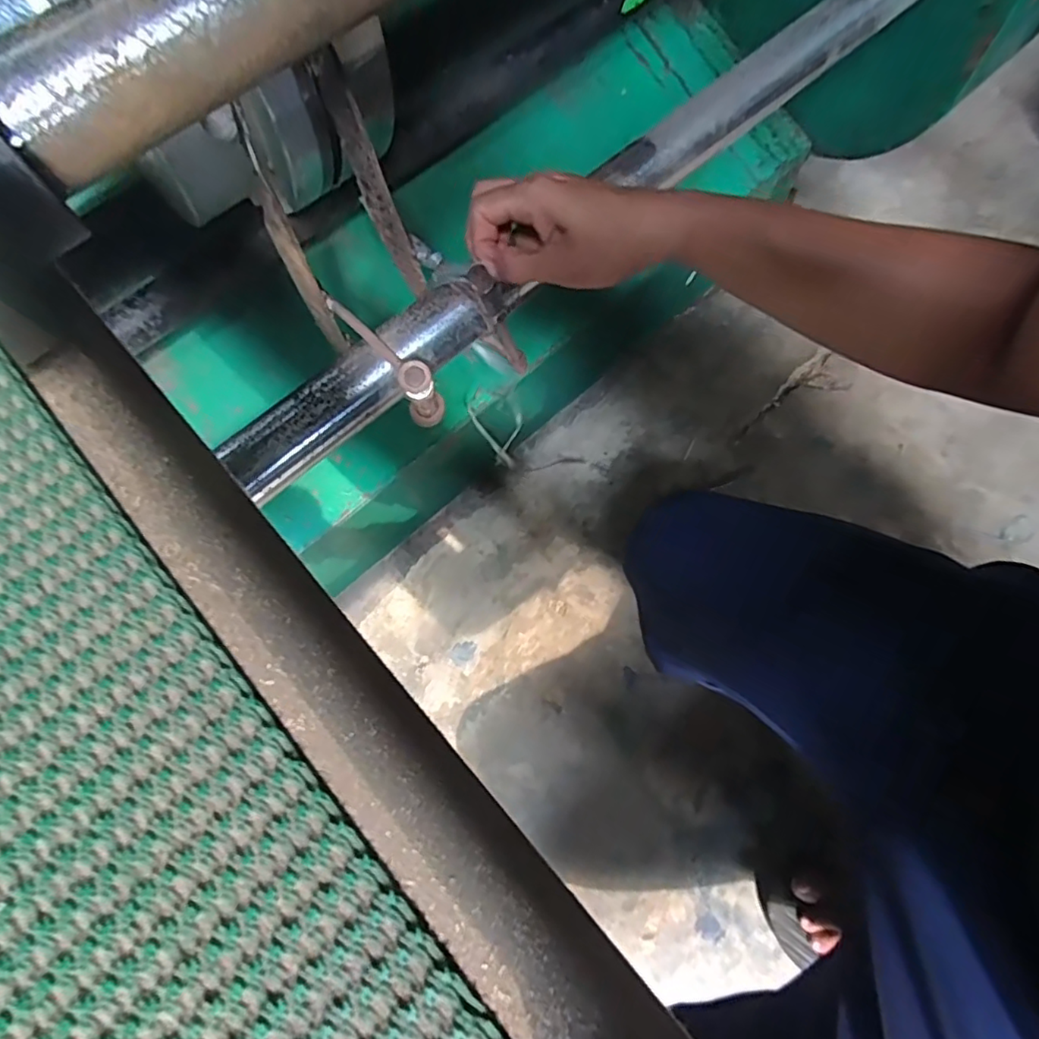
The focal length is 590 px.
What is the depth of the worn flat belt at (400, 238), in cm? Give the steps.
Endpoints: (316, 52), (518, 372)
Actual size ≈ 27.5 cm
Size in the image = √((518 - 316)² + (372 - 52)²) = 378 px
Distance = focal length · actual size / size in the image = 590 · 27.5 / 378 = 42.9 cm
